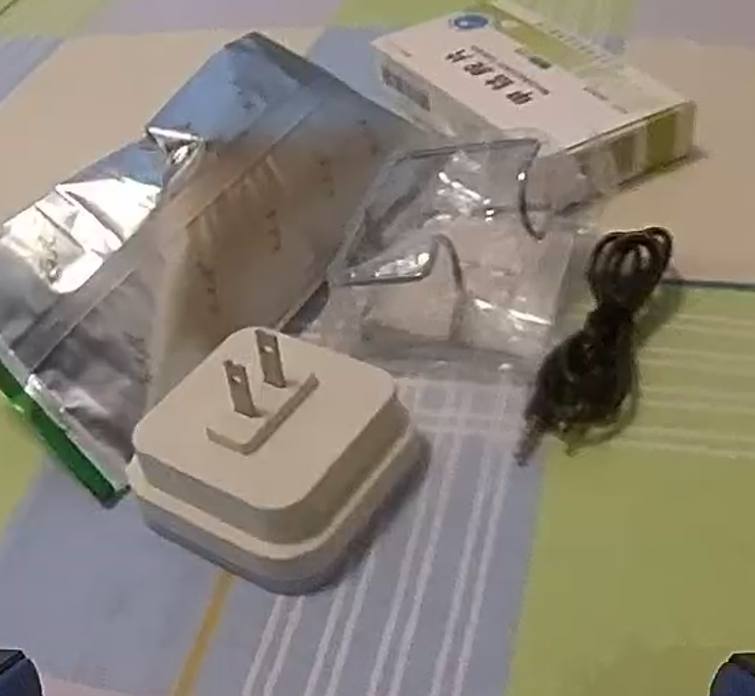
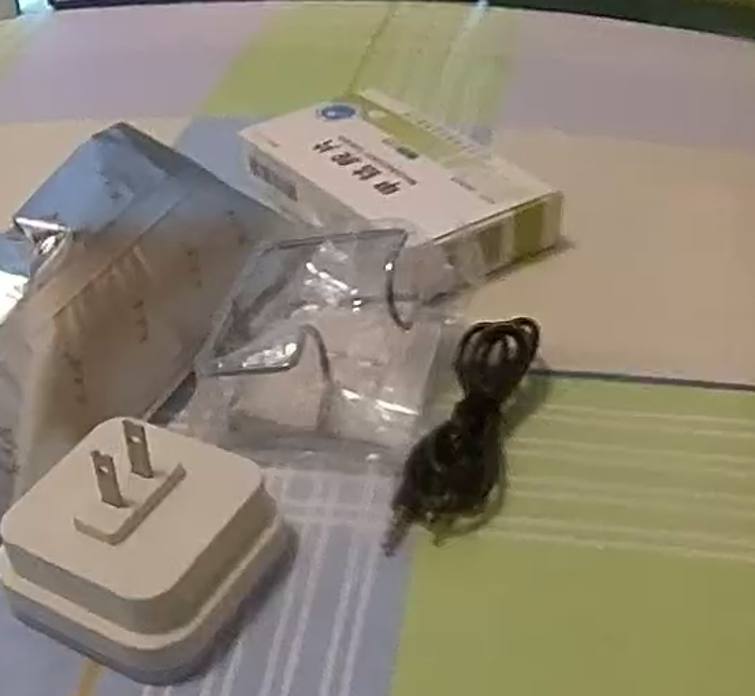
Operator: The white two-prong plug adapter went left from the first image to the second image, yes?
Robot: yes
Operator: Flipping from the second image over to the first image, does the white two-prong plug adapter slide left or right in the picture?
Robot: right
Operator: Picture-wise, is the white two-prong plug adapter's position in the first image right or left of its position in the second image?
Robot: right
